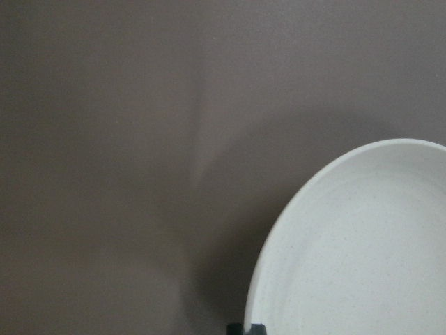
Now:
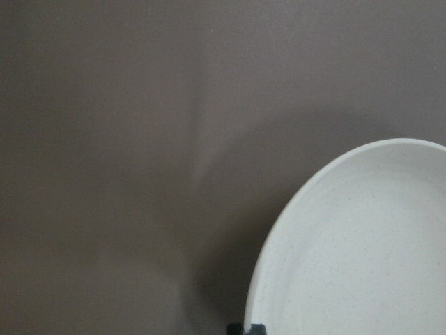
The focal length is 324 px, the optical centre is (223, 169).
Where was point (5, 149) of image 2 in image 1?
[4, 156]
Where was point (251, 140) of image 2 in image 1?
[252, 148]
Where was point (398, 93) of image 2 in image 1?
[399, 101]
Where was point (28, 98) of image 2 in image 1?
[28, 105]
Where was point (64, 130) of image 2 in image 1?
[64, 137]
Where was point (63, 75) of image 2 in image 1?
[64, 82]
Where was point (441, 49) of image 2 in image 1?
[442, 58]
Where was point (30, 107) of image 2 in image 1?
[30, 114]
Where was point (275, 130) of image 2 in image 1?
[277, 138]
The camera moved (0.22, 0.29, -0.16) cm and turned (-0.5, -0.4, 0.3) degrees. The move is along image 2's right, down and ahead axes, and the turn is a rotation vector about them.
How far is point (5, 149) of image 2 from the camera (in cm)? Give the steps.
In image 1: (4, 156)
Lens distortion: small
Corrected for the turn = (4, 156) rotated by (0.5, 0.4, -0.3) degrees = (7, 154)
Disparity in y = 154 − 149 = 5 px, too small to triangulate
Estimated depth ≈ 17.2 cm
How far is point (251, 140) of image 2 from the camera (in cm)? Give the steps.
In image 1: (252, 148)
Lens distortion: small
Corrected for the turn = (252, 148) rotated by (0.5, 0.4, -0.3) degrees = (254, 145)
Disparity in y = 145 − 140 = 5 px, too small to triangulate
Estimated depth ≈ 20.3 cm
